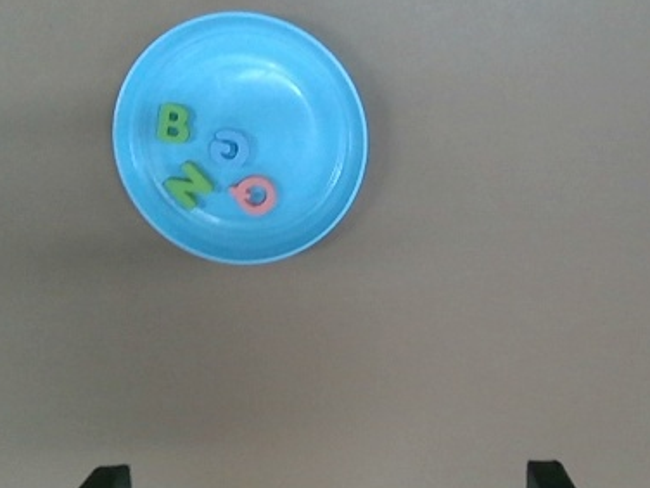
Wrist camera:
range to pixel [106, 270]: 58.9 cm.
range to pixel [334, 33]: 52.6 cm.
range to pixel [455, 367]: 60.2 cm.
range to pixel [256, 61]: 53.1 cm.
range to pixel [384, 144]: 54.9 cm.
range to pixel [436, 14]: 51.8 cm.
